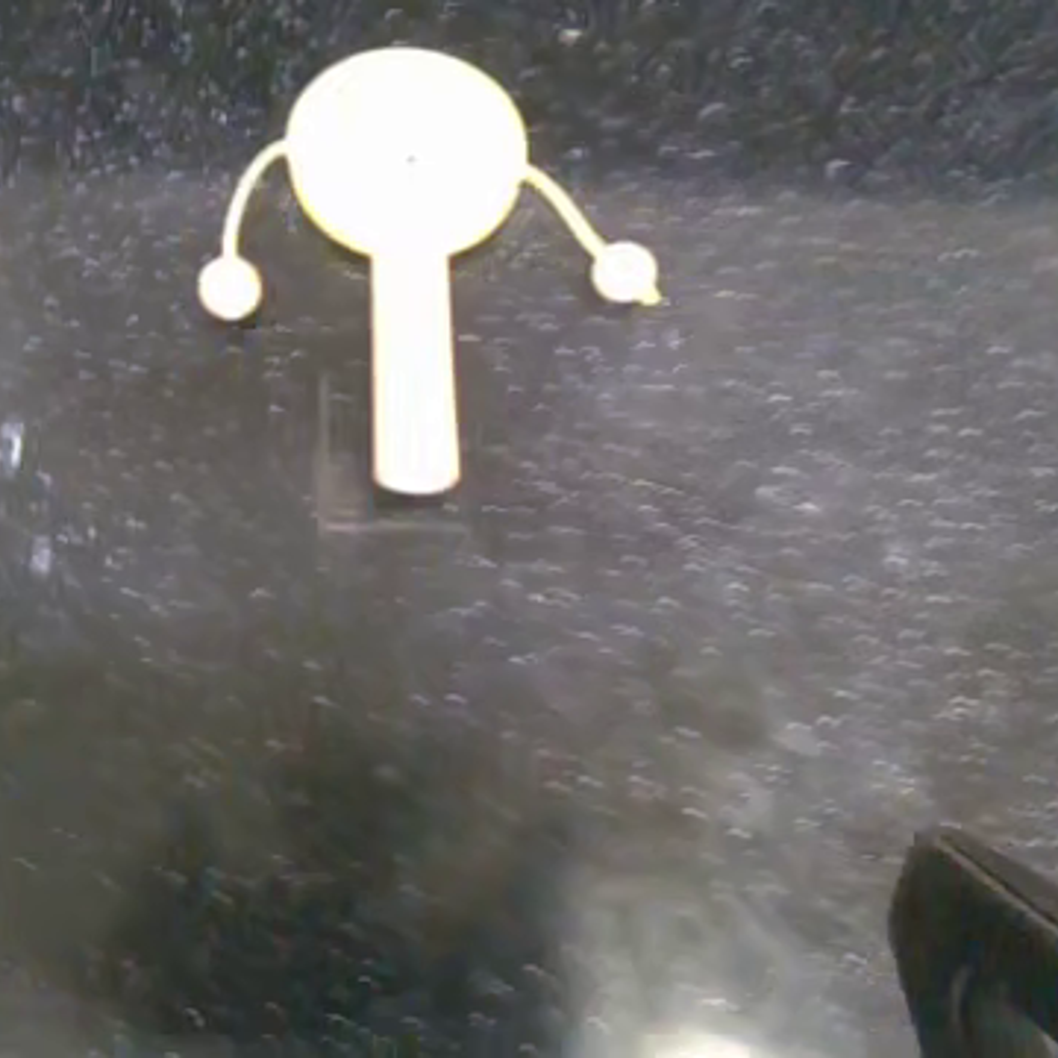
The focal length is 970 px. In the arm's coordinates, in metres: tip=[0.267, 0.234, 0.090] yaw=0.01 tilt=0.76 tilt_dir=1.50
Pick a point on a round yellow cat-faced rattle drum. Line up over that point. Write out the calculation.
Round yellow cat-faced rattle drum: pixel (401, 148)
Spot straight below the gripper: (407, 814)
Gap right in the picture ~ -0.006 m
Gap up in the picture ~ 0.133 m
Picture right, in the arm's axes = (cos(yaw), sin(yaw)) = (cos(0.01), sin(0.01)) = (1.000, 0.010)
Picture up, in the arm's axes = (-sin(yaw), cos(yaw)) = (-0.010, 1.000)
Move = gap right * picture right + gap up * picture up = -0.006 * (1.000, 0.010) + 0.133 * (-0.010, 1.000) = (-0.007, 0.133) m
New position = tip + move = (0.267, 0.234) + (-0.007, 0.133) = (0.260, 0.367) m
Length of the move = sqrt((-0.007)**2 + 0.133**2) = 0.133 m
Lined up before moving (within 0.02 m)? 0.133 >= 0.02, so no
